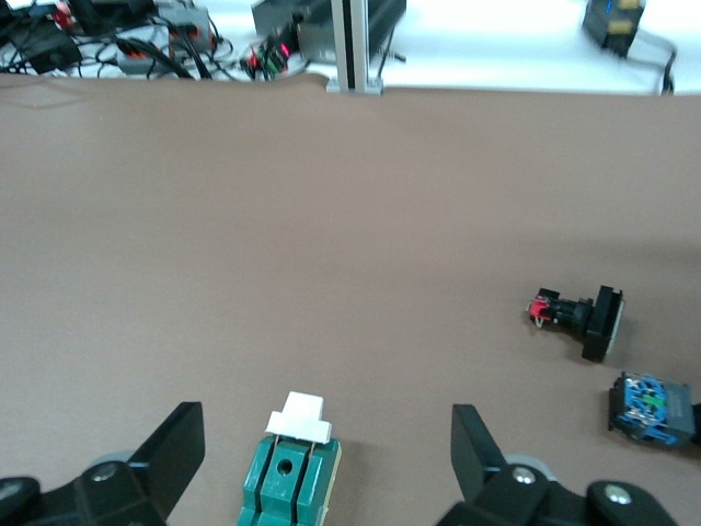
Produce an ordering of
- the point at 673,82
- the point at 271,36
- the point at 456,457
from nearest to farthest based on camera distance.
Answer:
the point at 456,457 < the point at 673,82 < the point at 271,36

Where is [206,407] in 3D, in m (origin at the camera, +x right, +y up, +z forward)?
(-0.110, -0.104, 0.315)

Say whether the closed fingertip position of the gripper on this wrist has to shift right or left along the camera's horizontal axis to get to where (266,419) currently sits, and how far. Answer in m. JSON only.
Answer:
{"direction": "left", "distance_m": 0.053}

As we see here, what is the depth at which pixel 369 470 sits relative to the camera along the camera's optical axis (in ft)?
0.917

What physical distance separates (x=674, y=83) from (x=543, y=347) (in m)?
0.514

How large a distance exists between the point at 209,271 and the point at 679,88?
0.668 meters

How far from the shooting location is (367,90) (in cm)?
60.3

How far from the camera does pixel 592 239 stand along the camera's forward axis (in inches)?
15.86

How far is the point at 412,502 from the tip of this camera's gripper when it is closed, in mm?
141

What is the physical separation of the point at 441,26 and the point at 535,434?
29.78 inches

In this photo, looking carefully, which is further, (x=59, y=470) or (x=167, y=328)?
(x=167, y=328)

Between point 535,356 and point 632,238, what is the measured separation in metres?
0.175

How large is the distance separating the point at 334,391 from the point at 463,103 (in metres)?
0.441

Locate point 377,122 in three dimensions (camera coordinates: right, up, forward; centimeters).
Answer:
(3.1, 19.1, 55.7)

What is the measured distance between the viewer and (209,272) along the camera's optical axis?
0.403m

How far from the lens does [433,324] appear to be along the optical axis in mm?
351

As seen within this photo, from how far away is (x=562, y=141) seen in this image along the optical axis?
19.97 inches

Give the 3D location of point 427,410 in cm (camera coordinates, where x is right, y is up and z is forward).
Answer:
(5.3, -10.2, 30.4)

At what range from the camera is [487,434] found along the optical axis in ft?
0.417

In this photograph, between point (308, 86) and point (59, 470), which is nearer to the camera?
point (59, 470)

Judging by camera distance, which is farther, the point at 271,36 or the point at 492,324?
the point at 271,36

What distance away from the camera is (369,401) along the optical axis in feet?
1.021

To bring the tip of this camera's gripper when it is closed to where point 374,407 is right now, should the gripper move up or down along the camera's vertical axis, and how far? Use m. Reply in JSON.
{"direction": "down", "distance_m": 0.039}

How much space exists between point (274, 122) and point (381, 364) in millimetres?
386

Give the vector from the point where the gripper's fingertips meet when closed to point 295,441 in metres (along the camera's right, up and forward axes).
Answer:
(-0.025, -0.042, 0.089)

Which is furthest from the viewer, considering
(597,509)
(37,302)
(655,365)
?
(37,302)

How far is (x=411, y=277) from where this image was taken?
38.5cm
